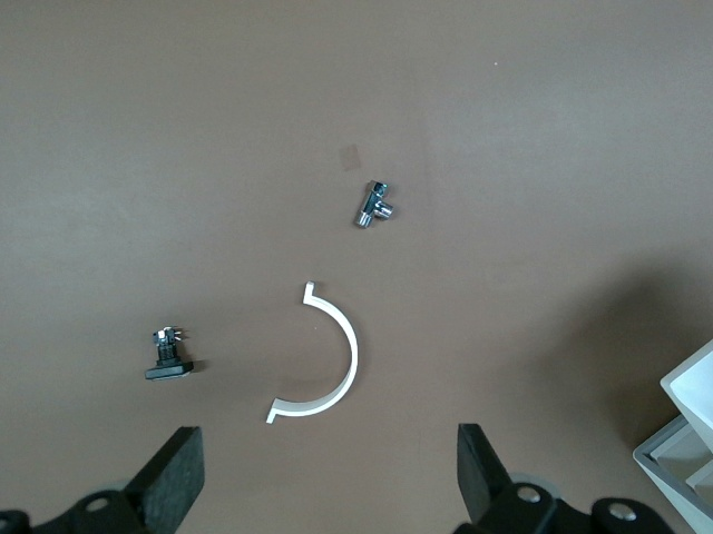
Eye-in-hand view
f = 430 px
(1) Give the depth of the point at (480, 467) relative to the camera.
[1] 2.7 in [2] 4.7 in
Solution: 2
(2) Distance of the point at (165, 230) from the lens?
[1] 13.8 in [2] 21.6 in [3] 8.8 in
Solution: 2
(3) Not the pixel distance, the real one: how far is the point at (165, 230) from the point at (480, 467)?
[1] 43.2 in [2] 20.6 in [3] 90.6 in [4] 9.8 in
Solution: 2
